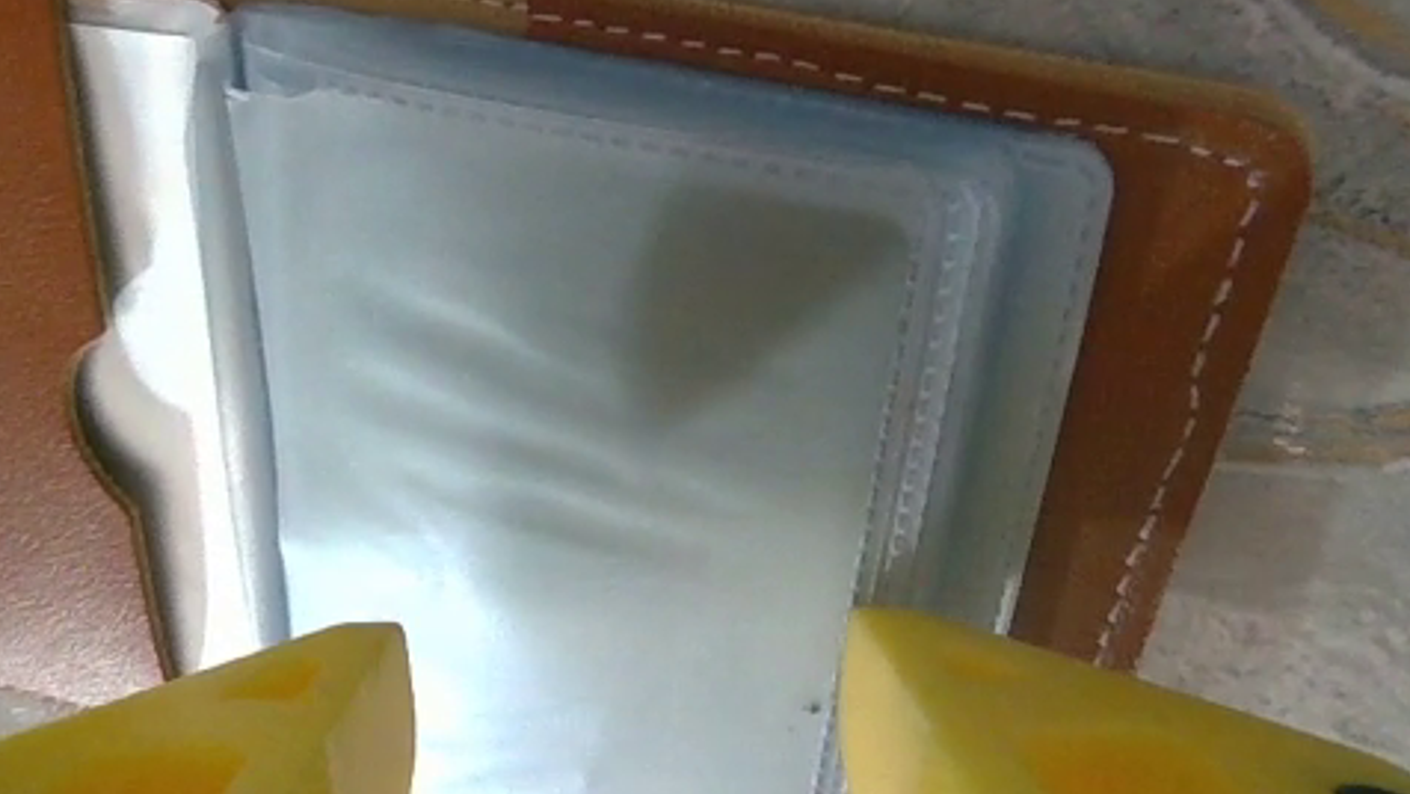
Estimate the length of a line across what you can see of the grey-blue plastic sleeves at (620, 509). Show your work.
True size ~ 7.3 cm
Endpoints: (274, 449), (1013, 578)
Size in the image = sqrt((1013 - 274)**2 + (578 - 449)**2) = 750 px
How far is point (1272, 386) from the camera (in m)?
0.088
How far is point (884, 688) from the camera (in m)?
0.080
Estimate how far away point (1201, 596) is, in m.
0.098
